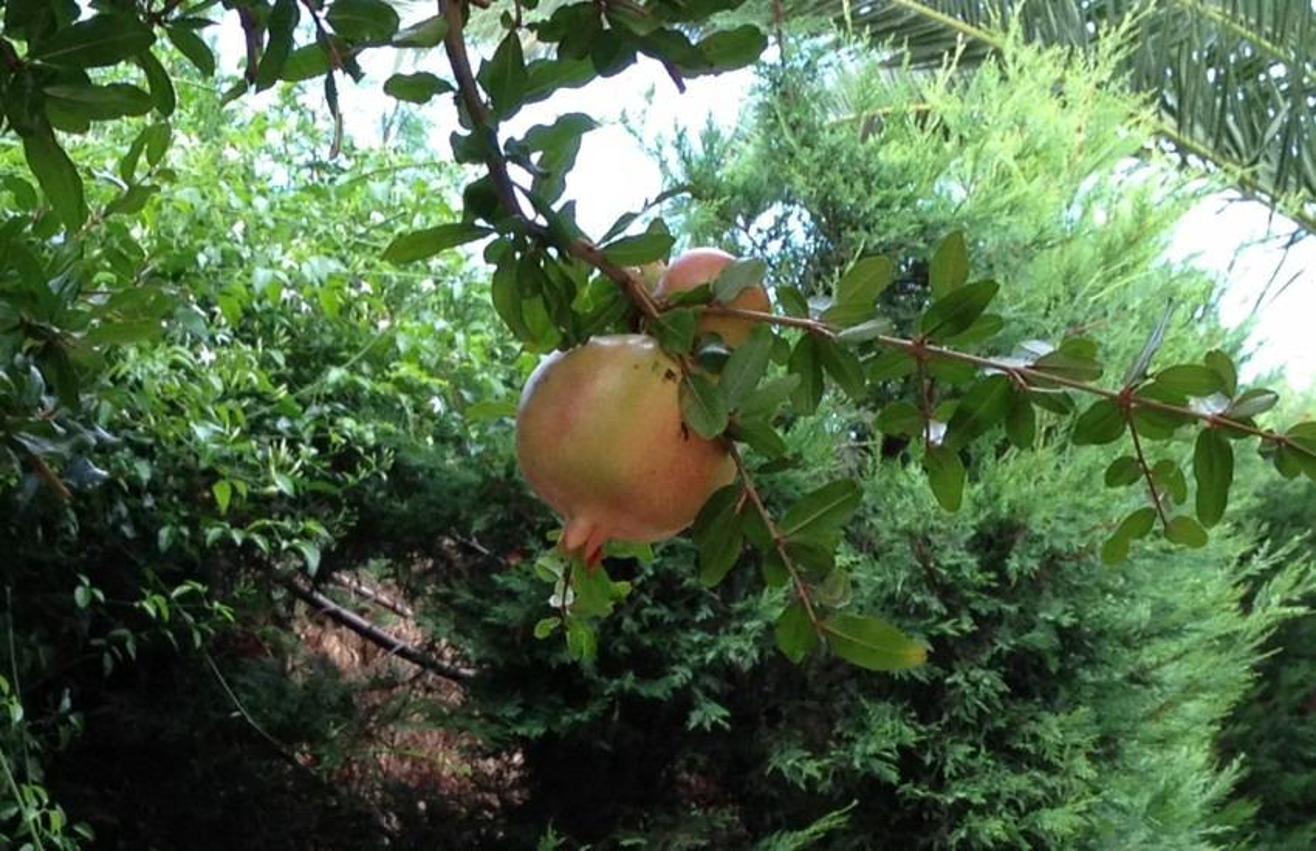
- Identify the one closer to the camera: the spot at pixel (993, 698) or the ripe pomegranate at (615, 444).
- Looking at the spot at pixel (993, 698) and the ripe pomegranate at (615, 444), what sits nearer the lens is the ripe pomegranate at (615, 444).
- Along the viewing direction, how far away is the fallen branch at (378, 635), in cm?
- Along the camera's viewing axis, the fallen branch at (378, 635) is 272 cm out.
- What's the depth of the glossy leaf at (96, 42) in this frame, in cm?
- The glossy leaf at (96, 42) lies at roughly 88 cm from the camera.
